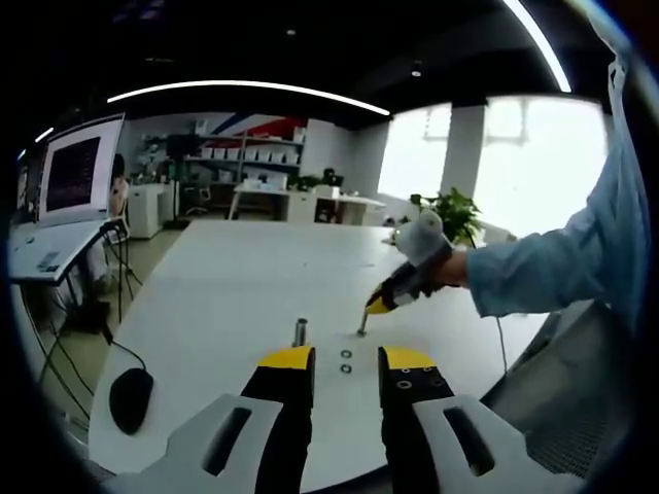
Input: what is distance between the point at (271,349) and the point at (428,102)
(in meters) No need to be exact. Just the number.
Output: 4.28
Input: Find the distance between the point at (250,308) and the camera. (in meters) No need to be exact. Just the number.
Output: 0.43
Input: Of the point at (426,105) and the point at (429,263), which one is farther from the camera?
Output: point at (426,105)
